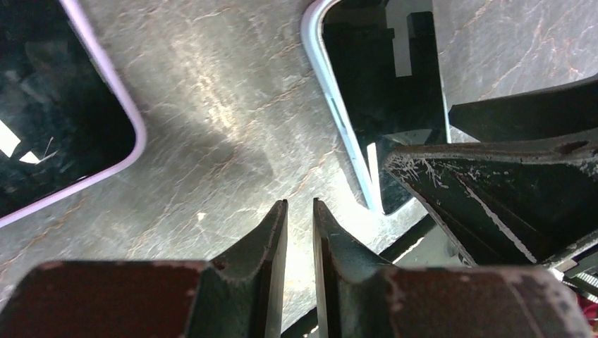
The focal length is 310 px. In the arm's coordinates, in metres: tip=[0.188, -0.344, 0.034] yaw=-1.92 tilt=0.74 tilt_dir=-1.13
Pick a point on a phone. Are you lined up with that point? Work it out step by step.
Phone: pixel (368, 38)
Where the gripper would land if lowered straight down: (275, 188)
Gap right in the picture ≈ 0.053 m
Gap up in the picture ≈ 0.078 m
Picture right, in the arm's axes = (cos(yaw), sin(yaw)) = (cos(-1.92), sin(-1.92)) = (-0.342, -0.940)
Picture up, in the arm's axes = (-sin(yaw), cos(yaw)) = (0.940, -0.342)
Move = gap right × picture right + gap up × picture up = 0.053 × (-0.342, -0.940) + 0.078 × (0.940, -0.342) = (0.055, -0.076) m
Target = tip + move = (0.188, -0.344) + (0.055, -0.076) = (0.243, -0.420) m
Distance to move = √(0.055² + (-0.076)²) = 0.094 m
Lined up (within 0.02 m)? 0.094 ≥ 0.02, so no
